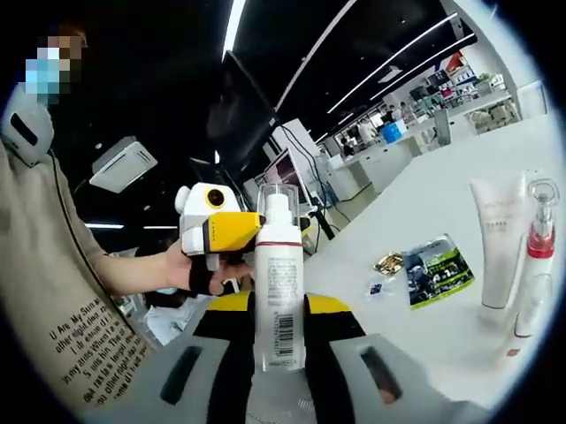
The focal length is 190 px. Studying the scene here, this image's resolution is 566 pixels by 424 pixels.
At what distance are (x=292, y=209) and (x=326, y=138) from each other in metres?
5.81

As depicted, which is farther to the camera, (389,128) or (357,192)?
(357,192)

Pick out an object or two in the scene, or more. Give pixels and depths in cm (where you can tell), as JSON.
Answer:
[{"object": "gold packet", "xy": [387, 261], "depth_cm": 34.9}, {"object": "white table", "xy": [424, 198], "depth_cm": 45.8}, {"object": "white bottle", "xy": [279, 292], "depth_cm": 9.0}, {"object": "small clear packet", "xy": [377, 287]}, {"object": "green sachet", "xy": [437, 269]}, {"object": "white tube", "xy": [498, 247]}]

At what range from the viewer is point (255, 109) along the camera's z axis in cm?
51.6

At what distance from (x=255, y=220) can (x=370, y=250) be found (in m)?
0.42

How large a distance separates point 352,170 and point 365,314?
369.9 cm

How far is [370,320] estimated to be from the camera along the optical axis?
242mm

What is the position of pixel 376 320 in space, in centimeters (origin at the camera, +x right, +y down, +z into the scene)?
(15.4, 17.5, 23.5)

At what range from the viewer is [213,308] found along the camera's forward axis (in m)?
0.08

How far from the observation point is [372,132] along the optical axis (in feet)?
11.64

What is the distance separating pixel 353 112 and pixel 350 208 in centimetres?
340.4

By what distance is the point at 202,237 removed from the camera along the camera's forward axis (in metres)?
0.14

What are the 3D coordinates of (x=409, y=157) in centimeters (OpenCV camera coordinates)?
(184.7, -78.2, 214.4)

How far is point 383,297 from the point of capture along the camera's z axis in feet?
0.89

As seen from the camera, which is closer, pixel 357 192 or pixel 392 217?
pixel 392 217

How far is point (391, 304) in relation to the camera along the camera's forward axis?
0.24 m

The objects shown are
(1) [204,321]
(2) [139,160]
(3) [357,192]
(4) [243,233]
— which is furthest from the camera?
(3) [357,192]

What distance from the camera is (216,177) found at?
163.8cm
